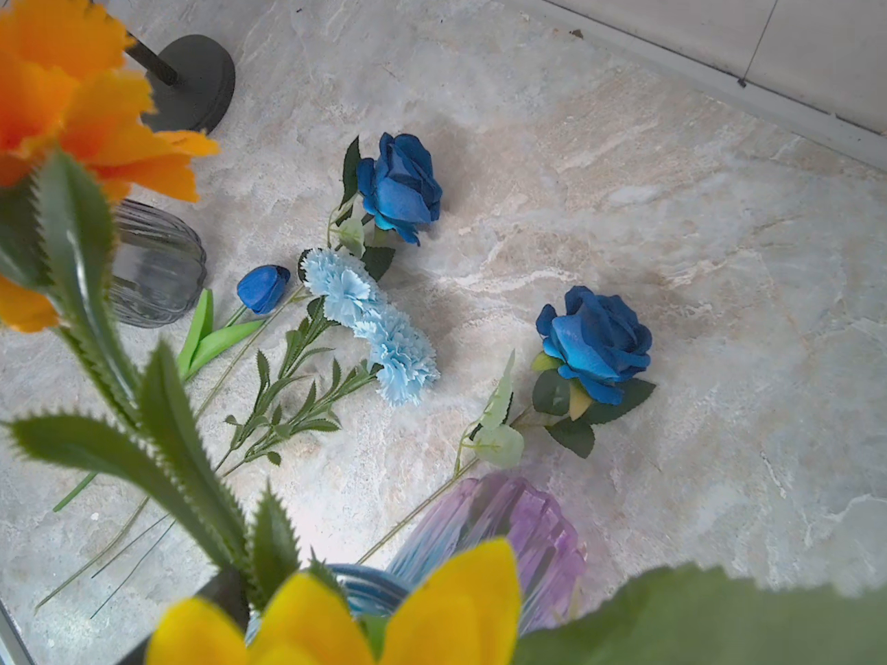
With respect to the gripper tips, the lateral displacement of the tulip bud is 17.8 centimetres left.
